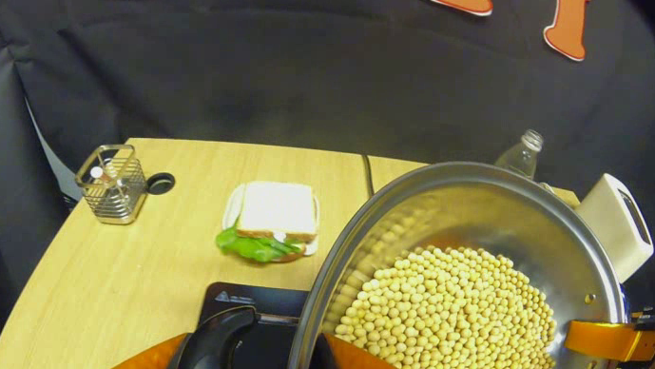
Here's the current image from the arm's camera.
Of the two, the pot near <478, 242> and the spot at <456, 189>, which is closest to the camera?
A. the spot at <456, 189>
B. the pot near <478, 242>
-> A
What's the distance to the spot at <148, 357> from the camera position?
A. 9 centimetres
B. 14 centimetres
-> A
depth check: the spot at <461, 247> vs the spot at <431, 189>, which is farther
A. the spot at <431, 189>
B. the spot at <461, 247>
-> B
